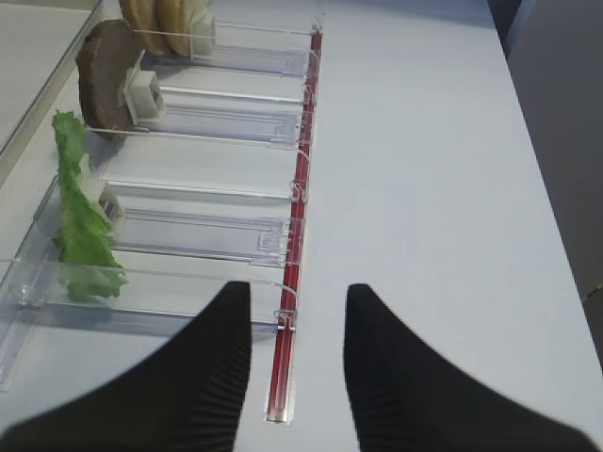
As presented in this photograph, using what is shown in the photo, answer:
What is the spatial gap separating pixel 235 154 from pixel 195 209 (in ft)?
0.210

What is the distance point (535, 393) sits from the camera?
0.280 meters

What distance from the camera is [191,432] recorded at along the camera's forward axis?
62 mm

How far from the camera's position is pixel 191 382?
0.071m

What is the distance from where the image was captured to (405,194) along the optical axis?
369 millimetres

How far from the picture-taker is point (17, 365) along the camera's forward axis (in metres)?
0.273

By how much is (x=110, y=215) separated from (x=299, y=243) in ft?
0.436

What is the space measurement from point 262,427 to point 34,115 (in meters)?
0.319

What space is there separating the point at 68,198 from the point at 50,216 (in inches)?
3.89

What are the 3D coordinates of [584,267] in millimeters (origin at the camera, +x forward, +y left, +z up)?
(731, -442, -88)

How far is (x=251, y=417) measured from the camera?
0.263 metres

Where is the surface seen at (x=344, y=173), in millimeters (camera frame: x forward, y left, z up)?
(379, -33, 32)

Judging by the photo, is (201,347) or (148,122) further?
(148,122)

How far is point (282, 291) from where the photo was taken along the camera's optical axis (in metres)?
0.310

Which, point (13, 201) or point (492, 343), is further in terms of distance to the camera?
point (13, 201)

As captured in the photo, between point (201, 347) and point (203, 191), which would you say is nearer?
point (201, 347)

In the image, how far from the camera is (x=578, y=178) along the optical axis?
617 millimetres

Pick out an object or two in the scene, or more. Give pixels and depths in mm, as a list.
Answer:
- red strip [293,282]: 315 mm
